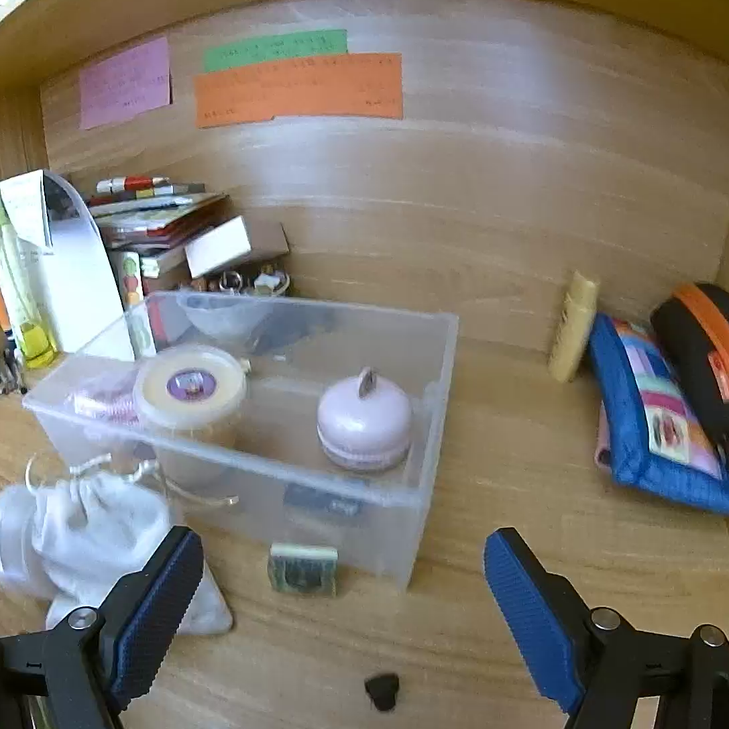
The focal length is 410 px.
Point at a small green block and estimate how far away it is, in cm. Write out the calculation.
Pixel: (303, 569)
Edge pixels: (266, 566), (337, 572)
Size in the image = sqrt((337 - 266)^2 + (572 - 566)^2) = 71 px
True size: about 3.5 cm
Distance from the camera = focal length * true size / size in the image = 410 * 3.5 / 71 = 20.2 cm
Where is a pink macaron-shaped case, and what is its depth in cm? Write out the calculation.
Pixel: (363, 420)
Edge pixels: (364, 367), (364, 473)
Size in the image = 473 - 367 = 106 px
True size: about 6.5 cm
Distance from the camera = focal length * true size / size in the image = 410 * 6.5 / 106 = 25.1 cm
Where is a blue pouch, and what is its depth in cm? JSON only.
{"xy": [660, 444], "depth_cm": 20.0}
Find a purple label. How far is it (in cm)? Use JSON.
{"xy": [191, 387], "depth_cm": 22.5}
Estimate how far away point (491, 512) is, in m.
0.242
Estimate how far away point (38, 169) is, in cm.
36.0
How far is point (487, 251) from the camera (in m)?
0.336
